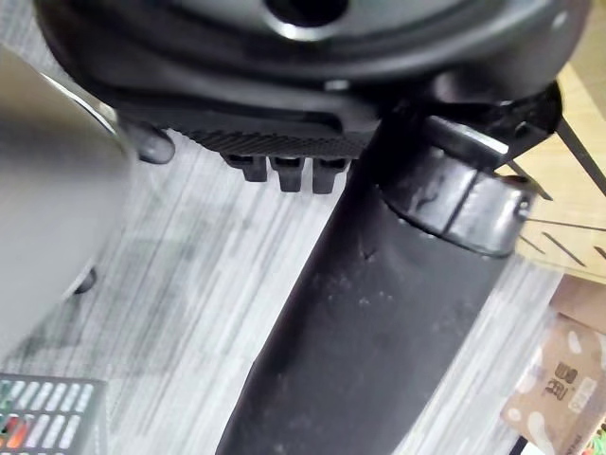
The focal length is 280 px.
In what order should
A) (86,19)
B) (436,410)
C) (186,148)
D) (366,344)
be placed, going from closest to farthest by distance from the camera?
(86,19) < (366,344) < (186,148) < (436,410)

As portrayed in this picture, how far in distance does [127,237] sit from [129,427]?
18.42 inches

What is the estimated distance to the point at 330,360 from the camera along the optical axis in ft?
0.208

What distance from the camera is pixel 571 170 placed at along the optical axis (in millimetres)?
348

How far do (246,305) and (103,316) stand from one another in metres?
0.290

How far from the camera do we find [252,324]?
732 mm

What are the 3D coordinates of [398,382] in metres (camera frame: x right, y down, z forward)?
(0.018, 0.030, 0.061)

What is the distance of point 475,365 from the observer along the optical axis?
1253 millimetres

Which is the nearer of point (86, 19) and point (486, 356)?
point (86, 19)

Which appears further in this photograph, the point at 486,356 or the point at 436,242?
the point at 486,356

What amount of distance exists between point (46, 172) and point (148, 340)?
1.923ft

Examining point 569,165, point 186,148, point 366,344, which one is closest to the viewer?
point 366,344

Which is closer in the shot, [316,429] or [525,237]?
[316,429]

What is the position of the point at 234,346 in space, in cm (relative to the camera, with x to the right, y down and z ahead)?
(-20.9, 26.5, 72.9)

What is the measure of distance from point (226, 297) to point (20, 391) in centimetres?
41.5

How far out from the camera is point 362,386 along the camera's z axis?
6.2 cm

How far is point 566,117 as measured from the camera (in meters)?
0.268

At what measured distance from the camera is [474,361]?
123.6cm

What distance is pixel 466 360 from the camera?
120.6 centimetres

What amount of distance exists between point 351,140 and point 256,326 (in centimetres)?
72.7

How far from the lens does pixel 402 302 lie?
0.057 metres

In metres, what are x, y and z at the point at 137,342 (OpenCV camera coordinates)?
(-0.391, 0.219, 0.626)

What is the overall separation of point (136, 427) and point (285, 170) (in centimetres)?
84.1
